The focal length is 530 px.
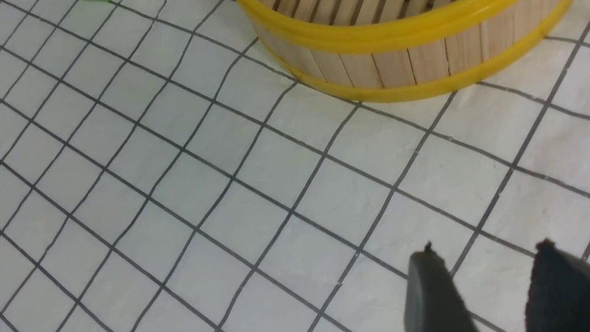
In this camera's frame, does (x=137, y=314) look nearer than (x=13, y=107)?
Yes

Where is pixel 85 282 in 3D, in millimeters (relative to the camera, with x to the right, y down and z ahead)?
(-138, 77, 345)

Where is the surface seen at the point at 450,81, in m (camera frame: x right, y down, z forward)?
(0.087, -0.047, 0.301)

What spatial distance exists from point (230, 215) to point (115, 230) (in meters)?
0.085

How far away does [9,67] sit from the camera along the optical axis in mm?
460

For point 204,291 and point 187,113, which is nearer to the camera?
point 204,291

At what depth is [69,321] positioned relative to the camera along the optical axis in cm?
33.8

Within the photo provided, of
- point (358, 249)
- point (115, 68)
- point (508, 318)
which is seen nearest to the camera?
point (508, 318)

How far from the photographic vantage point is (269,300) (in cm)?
29.9

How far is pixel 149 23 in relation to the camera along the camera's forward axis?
41.8 cm

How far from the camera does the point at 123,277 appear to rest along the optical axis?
13.24 inches

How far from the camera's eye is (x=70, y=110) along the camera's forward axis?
412 millimetres

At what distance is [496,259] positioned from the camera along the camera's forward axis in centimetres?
26.9

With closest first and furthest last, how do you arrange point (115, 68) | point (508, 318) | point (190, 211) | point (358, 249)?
point (508, 318)
point (358, 249)
point (190, 211)
point (115, 68)

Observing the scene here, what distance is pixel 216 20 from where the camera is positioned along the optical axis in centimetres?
39.3

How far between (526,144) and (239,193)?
165 millimetres

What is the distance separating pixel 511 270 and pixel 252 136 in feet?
0.555

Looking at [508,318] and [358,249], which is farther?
[358,249]

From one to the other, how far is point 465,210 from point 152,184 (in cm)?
20.0

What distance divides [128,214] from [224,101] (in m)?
0.100

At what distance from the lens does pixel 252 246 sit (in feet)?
1.033

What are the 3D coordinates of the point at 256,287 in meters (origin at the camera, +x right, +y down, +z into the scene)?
(-0.022, 0.069, 0.305)

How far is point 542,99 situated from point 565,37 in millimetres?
40
